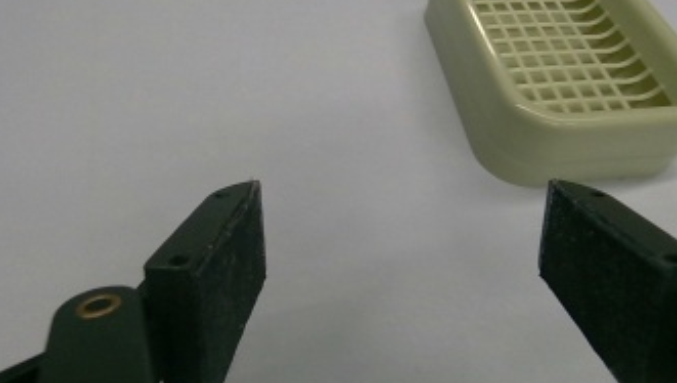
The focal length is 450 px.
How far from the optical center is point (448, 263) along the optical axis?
0.148m

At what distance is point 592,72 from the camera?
0.184 m

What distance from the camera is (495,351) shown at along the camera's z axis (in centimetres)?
13.2

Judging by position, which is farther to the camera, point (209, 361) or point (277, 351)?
point (277, 351)

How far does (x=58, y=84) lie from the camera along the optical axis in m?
0.191

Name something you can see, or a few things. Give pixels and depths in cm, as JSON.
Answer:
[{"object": "soap dish", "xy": [569, 62], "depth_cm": 18.9}]

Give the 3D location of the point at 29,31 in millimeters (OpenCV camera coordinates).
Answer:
(-143, -74, 210)

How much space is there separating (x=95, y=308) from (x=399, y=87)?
0.511ft

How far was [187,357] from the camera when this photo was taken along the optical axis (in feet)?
0.231

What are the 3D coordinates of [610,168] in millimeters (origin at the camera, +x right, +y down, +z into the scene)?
(103, -8, 162)

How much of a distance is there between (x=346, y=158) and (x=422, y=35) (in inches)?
3.41

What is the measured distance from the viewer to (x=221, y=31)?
8.41 inches

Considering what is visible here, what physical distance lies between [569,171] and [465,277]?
5.9cm

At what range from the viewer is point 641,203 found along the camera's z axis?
16.3 cm

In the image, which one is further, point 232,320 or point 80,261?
point 80,261

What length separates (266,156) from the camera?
172 mm

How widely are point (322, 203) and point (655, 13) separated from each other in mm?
162

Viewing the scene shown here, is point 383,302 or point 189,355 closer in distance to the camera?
point 189,355
